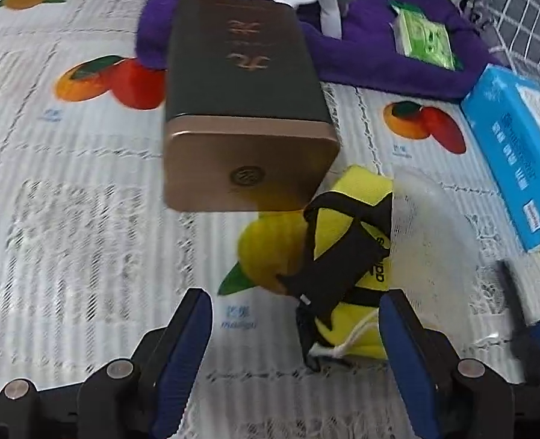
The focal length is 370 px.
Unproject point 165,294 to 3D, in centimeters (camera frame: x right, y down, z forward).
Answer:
(-5.0, 3.6, 17.0)

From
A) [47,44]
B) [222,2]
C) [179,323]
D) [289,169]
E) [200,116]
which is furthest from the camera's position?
[47,44]

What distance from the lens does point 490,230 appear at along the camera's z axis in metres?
0.242

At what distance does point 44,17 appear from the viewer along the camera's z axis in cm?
24.6

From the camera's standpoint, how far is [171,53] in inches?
6.75

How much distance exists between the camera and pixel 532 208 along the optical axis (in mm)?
230

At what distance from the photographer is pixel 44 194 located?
178mm

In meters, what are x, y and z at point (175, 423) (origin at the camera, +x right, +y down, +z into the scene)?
(-0.023, 0.049, 0.077)

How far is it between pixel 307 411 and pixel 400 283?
0.076 m

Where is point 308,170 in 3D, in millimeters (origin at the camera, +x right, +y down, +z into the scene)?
(19, -24, 178)

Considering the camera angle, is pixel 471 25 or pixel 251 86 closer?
pixel 251 86

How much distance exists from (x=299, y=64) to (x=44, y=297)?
174 mm

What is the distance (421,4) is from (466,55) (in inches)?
4.10

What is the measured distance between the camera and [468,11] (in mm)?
375

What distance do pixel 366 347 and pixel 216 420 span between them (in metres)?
0.076

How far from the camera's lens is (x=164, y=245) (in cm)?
18.3

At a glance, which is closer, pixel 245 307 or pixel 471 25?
pixel 245 307

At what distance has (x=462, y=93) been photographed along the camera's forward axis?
0.964ft

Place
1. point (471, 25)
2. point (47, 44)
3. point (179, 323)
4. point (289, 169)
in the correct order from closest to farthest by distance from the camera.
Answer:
point (179, 323) < point (289, 169) < point (47, 44) < point (471, 25)

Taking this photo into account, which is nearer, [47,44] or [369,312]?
[369,312]

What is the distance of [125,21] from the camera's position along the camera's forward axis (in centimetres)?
26.2

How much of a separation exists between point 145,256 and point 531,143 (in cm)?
27.6

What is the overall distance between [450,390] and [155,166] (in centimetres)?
18.4
